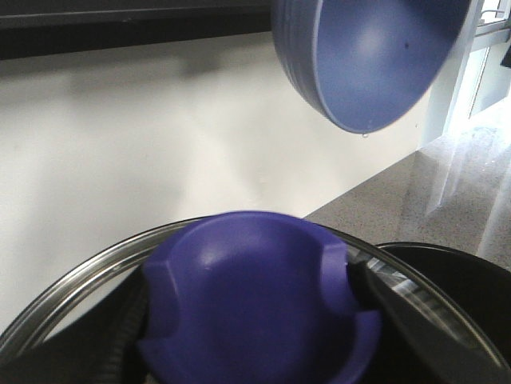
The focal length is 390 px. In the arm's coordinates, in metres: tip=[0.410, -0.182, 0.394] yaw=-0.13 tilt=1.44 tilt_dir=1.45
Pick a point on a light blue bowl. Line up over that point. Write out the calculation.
Light blue bowl: pixel (361, 59)
Going straight down, the gripper lands at: (254, 287)
Error right in the image ≈ 0.085 m
Error up in the image ≈ 0.233 m
Image right, in the arm's axes = (cos(yaw), sin(yaw)) = (cos(-0.13), sin(-0.13)) = (0.992, -0.130)
Image up, in the arm's axes = (-sin(yaw), cos(yaw)) = (0.130, 0.992)
Move = error right × image right + error up × image up = 0.085 × (0.992, -0.130) + 0.233 × (0.130, 0.992) = (0.115, 0.220) m
Goal = tip + move = (0.410, -0.182) + (0.115, 0.220) = (0.525, 0.038) m
Distance to move = √(0.115² + 0.220²) = 0.248 m
Lined up already (within 0.02 m)? 0.248 ≥ 0.02, so no
